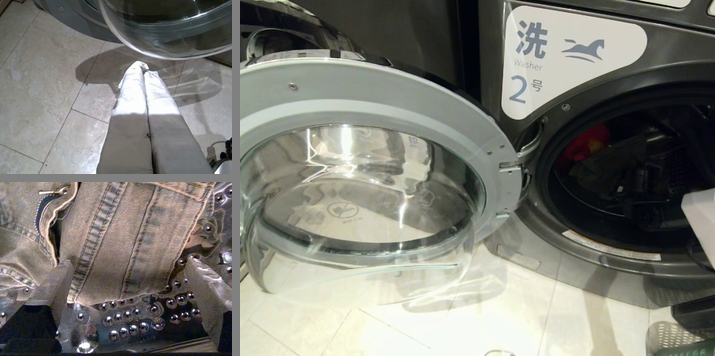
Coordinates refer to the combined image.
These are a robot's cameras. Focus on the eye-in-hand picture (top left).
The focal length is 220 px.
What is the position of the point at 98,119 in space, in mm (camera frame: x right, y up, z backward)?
(-62, -116, -791)

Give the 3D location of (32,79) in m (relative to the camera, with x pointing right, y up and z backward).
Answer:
(-0.321, 0.027, -0.856)

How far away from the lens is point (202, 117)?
78.4 cm

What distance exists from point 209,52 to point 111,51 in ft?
1.814

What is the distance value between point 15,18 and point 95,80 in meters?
0.474

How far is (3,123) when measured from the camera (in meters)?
0.793

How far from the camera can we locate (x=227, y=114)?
0.785m

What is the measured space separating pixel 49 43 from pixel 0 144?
1.411 ft

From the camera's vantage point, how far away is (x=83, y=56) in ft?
2.929

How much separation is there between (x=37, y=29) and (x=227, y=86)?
815 millimetres

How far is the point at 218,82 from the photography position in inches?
32.84

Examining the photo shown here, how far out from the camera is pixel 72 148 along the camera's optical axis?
75.2 centimetres

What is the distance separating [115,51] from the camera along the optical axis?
90.0cm

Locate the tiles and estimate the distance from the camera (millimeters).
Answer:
(9,104), 821 millimeters

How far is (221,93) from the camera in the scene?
81.7 cm
